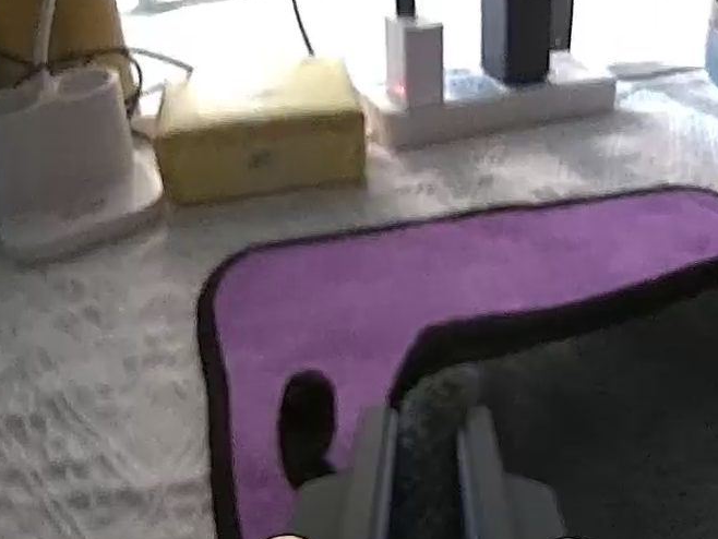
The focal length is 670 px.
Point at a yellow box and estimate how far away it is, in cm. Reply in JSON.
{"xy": [234, 136], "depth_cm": 35.5}
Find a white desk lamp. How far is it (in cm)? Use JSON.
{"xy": [70, 186], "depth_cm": 35.3}
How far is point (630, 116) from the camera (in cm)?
48.3
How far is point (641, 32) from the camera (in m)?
0.676
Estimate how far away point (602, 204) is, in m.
0.366
